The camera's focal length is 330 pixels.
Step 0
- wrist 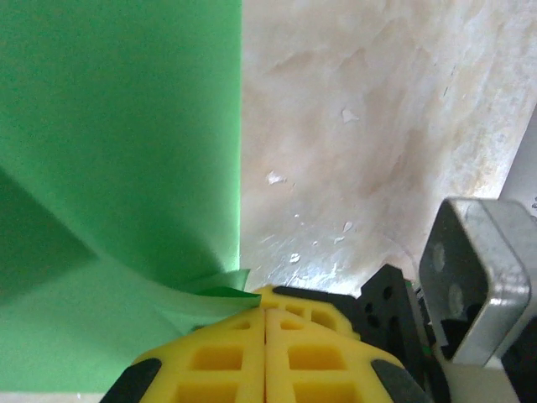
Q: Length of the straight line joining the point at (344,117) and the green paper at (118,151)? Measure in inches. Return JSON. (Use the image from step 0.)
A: {"result_in": 4.3}
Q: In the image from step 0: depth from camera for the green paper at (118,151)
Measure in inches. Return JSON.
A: {"result_in": 3.7}
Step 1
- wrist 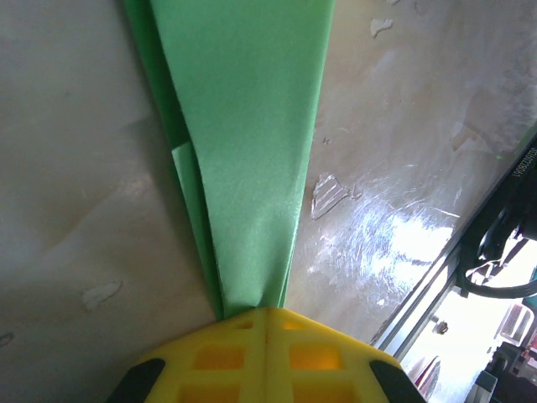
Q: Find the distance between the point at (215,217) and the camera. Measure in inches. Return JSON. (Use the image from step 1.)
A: {"result_in": 2.7}
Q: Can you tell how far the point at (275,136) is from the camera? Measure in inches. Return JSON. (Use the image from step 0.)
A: {"result_in": 5.3}
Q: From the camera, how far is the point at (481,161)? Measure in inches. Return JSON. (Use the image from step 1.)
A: {"result_in": 7.5}
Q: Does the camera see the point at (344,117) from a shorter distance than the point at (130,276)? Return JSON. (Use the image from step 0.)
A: {"result": false}
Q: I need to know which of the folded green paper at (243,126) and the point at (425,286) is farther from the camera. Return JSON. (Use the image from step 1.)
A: {"result": "point at (425,286)"}
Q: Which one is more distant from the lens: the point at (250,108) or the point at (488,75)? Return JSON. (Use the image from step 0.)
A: {"result": "point at (488,75)"}
